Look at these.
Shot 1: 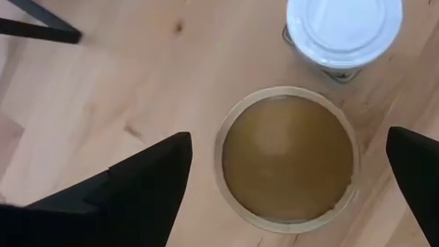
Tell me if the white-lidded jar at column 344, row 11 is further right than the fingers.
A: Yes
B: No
A
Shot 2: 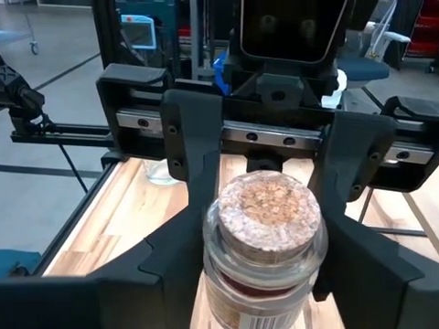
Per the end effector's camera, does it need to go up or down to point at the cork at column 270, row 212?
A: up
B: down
A
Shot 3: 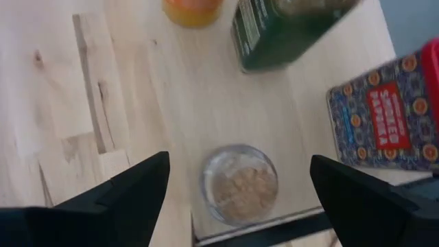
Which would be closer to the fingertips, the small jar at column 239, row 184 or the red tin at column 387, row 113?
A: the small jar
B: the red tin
A
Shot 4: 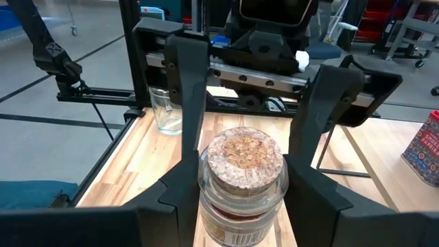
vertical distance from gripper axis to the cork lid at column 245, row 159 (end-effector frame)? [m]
0.013 metres up
